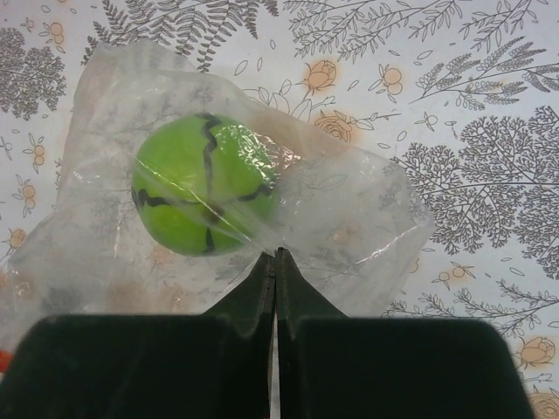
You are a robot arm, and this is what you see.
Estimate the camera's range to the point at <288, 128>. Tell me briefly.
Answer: It's about 9.1 inches away.
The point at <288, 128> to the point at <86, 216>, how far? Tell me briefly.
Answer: I get 6.7 inches.
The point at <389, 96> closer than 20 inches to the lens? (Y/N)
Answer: Y.
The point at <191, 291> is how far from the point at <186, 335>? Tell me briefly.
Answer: It comes to 9.4 inches.
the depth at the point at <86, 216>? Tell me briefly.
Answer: Approximately 10.5 inches.
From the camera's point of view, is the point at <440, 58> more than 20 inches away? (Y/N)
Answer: N.
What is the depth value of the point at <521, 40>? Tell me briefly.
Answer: Maybe 7.7 inches.
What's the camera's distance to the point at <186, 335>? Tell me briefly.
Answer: Maybe 1.3 inches.
